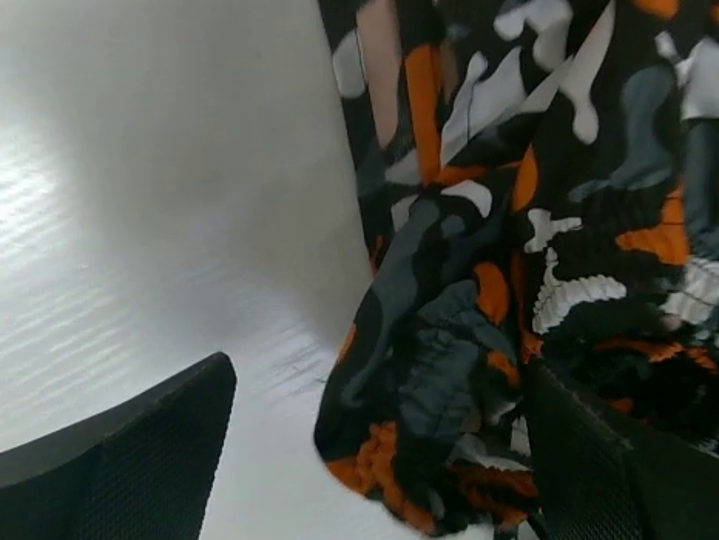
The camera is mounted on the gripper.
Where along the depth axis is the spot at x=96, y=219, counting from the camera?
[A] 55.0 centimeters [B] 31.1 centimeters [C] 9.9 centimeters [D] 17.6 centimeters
D

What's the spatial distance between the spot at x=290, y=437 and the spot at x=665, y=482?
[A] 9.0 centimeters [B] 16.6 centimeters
B

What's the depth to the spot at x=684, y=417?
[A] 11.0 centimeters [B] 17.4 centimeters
B

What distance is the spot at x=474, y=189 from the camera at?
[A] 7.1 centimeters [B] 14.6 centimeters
B

